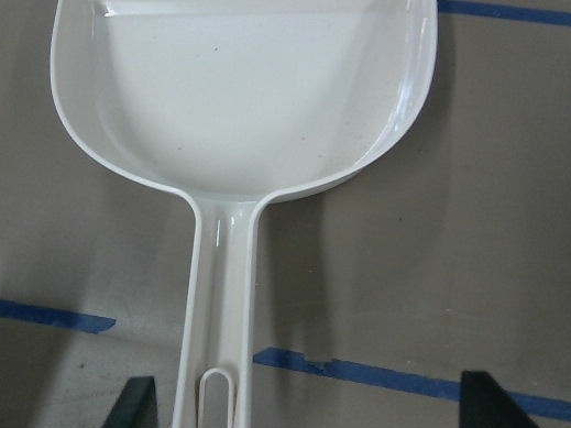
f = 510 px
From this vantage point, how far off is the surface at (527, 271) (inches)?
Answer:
11.6 in
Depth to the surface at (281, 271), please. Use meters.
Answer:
0.297 m
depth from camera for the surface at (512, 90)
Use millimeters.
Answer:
317 mm
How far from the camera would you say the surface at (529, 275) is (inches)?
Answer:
11.6 in
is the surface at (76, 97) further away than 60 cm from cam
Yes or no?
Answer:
no
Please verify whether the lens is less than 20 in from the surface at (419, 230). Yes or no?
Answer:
yes
